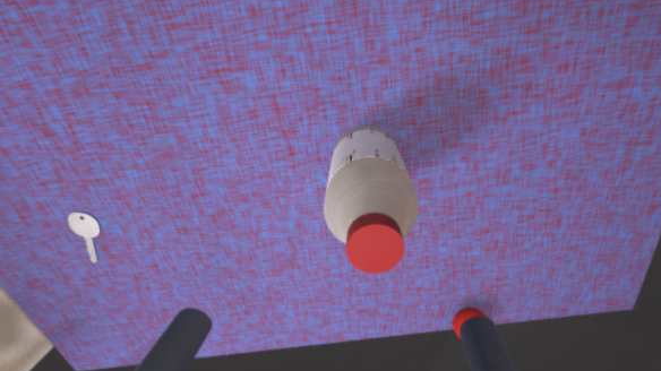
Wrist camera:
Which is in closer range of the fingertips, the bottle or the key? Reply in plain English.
That would be the bottle.
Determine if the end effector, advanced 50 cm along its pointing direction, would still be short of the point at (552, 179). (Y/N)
N
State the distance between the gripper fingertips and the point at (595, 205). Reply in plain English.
It's 33.1 cm.
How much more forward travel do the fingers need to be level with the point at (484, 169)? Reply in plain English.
Roughly 21.7 cm.
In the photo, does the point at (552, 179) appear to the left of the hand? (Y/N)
N
